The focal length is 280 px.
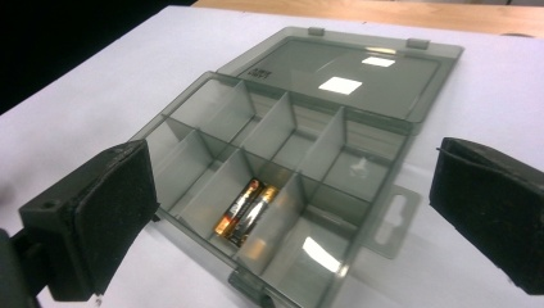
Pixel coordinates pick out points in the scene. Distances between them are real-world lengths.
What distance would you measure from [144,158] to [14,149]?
38.6cm

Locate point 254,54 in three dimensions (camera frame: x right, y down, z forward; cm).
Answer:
(-1.9, -11.4, 32.1)

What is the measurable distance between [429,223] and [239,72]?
0.22 m

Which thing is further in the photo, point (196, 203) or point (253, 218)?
point (253, 218)

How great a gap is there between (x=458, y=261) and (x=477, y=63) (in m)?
0.19

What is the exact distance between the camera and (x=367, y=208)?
15.1 centimetres

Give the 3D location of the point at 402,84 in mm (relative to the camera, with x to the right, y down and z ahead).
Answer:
(121, -65, 257)

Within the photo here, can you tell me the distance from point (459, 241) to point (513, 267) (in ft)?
0.39

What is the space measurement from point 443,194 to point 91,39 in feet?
2.47

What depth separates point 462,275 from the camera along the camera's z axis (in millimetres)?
155

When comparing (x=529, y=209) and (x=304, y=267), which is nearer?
(x=529, y=209)

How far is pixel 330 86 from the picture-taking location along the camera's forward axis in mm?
282

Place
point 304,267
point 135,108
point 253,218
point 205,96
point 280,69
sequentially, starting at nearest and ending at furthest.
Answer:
1. point 304,267
2. point 253,218
3. point 205,96
4. point 280,69
5. point 135,108

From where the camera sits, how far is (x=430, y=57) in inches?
10.56

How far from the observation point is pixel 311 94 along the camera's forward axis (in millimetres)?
281

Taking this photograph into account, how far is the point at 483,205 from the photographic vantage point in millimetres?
71

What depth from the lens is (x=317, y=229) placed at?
19.1 centimetres

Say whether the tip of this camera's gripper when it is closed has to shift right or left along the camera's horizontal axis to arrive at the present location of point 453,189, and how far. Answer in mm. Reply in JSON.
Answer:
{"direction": "right", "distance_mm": 44}

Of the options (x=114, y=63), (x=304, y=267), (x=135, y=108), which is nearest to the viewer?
(x=304, y=267)

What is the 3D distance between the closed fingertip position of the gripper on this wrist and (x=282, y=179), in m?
0.08

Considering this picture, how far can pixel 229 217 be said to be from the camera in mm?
201

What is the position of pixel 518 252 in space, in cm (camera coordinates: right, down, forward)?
(5.7, 2.3, 6.3)

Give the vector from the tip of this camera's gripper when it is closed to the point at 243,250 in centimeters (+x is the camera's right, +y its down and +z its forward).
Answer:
(-2.4, 4.6, 4.0)

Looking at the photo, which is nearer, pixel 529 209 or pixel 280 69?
pixel 529 209

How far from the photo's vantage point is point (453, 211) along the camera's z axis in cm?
8.1

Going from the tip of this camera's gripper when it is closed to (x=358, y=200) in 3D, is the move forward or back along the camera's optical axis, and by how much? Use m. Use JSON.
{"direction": "forward", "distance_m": 0.042}

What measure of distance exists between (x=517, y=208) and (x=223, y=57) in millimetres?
362
